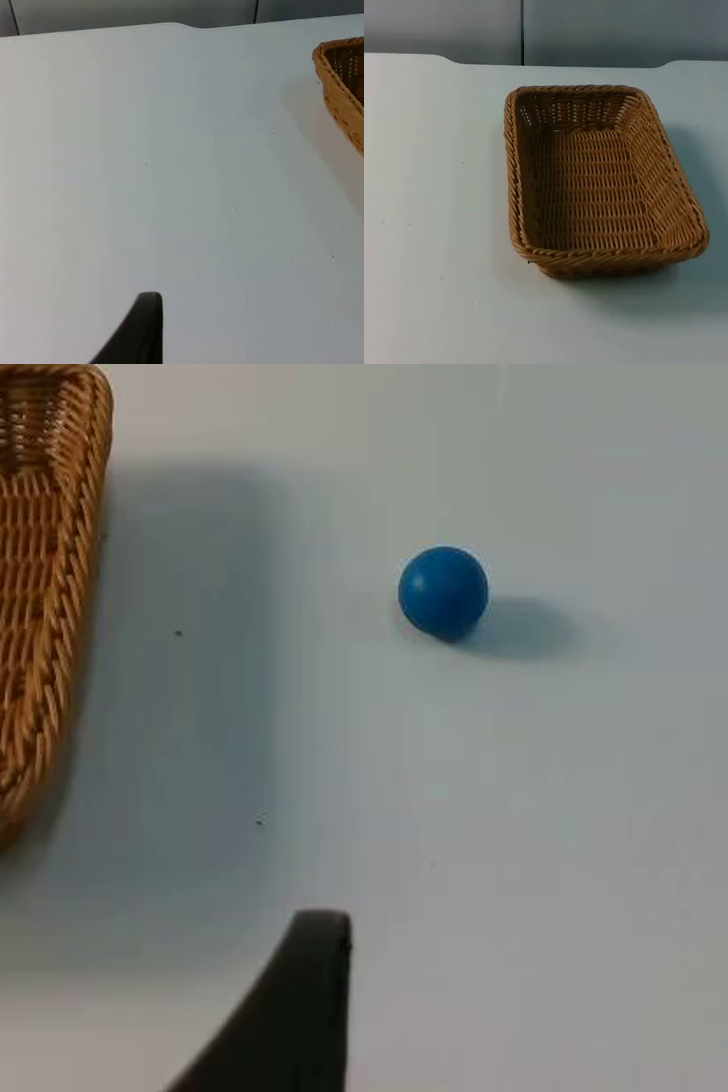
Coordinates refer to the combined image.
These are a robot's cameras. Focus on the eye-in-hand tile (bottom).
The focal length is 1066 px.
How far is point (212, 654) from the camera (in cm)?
52.0
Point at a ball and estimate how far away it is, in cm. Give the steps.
Pixel: (445, 590)
Opposite edges: (402, 571), (484, 611)
Apparent span = sqrt((484 - 402)**2 + (611 - 571)**2) = 91 px
Actual span ~ 4.4 cm
Depth = focal length * actual span / apparent span = 1066 * 4.4 / 91 = 51.5 cm
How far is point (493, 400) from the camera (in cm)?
66.4
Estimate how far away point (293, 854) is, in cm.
44.7
